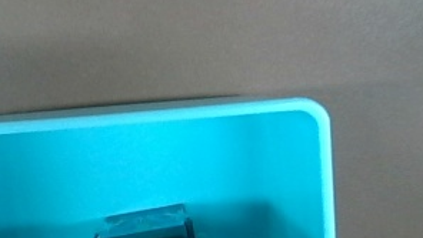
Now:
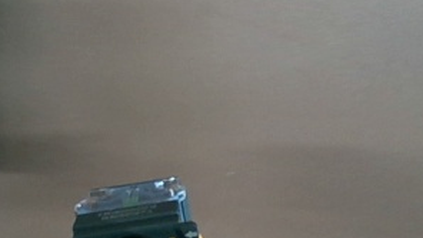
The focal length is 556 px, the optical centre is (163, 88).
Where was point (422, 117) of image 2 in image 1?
out of view
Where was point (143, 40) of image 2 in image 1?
out of view
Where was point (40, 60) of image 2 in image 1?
out of view
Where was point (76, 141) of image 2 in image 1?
out of view
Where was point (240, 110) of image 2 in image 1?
out of view
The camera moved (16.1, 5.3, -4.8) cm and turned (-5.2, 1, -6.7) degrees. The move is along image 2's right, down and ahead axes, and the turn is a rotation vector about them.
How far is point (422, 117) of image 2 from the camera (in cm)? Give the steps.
In image 1: out of view, so can't triangulate
Estimated depth: about 27.9 cm
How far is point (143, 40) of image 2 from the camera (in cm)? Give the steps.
In image 1: out of view, so can't triangulate
Estimated depth: about 27.5 cm
